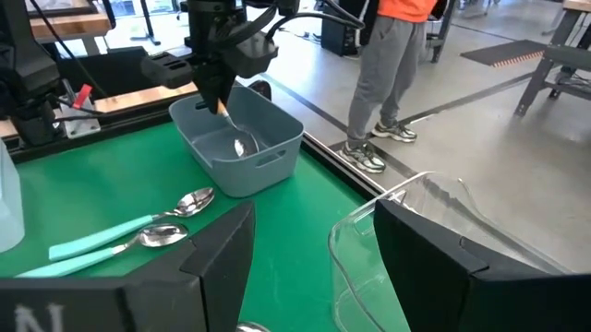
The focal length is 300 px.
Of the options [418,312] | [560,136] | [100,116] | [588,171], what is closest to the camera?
[418,312]

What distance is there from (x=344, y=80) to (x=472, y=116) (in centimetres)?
112.9

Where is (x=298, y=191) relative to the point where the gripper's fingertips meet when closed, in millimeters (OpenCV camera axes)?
(-4, 23, 328)

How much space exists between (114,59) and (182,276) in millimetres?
1703

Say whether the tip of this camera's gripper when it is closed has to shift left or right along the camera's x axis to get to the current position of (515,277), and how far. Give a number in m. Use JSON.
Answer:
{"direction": "right", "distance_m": 0.032}

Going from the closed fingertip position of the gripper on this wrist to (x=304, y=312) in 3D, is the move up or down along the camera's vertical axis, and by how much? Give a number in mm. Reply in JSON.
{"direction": "down", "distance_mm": 132}

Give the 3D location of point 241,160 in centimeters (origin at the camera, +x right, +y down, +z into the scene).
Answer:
(-6.4, -0.4, 36.8)

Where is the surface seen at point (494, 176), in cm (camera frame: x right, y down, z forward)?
(120.3, 8.1, 178.2)

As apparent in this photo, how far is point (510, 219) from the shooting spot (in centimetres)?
151.6

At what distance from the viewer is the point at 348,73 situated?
2.989 meters

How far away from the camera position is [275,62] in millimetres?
3216

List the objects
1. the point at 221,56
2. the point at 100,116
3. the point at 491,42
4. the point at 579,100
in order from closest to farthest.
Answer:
the point at 221,56
the point at 100,116
the point at 579,100
the point at 491,42

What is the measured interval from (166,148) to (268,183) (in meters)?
0.214

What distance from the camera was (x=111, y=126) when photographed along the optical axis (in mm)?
543

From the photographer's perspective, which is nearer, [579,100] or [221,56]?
[221,56]

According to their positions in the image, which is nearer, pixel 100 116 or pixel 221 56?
pixel 221 56

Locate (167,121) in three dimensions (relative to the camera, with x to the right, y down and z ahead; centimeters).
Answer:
(-24.9, -8.2, 58.8)

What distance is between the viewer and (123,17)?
11.748 feet

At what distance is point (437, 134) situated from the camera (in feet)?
7.008

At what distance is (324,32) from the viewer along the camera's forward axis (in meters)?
3.479

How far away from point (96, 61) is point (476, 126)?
2441mm

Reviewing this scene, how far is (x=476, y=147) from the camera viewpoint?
202.1 centimetres

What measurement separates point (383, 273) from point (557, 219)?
173.5cm

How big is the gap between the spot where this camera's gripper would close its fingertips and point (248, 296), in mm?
243

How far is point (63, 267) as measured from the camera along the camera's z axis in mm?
322

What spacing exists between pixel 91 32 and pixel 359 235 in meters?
1.519

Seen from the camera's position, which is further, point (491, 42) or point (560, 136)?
point (491, 42)
